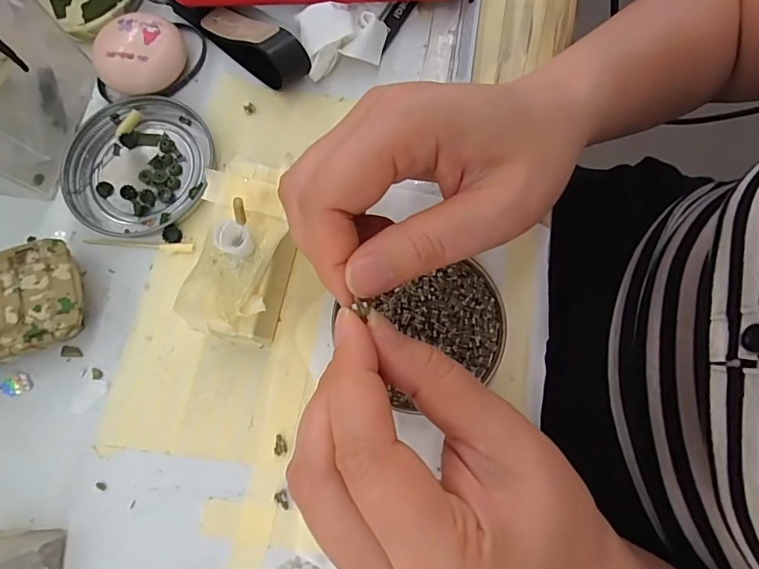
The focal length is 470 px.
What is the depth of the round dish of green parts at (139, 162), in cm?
25.3
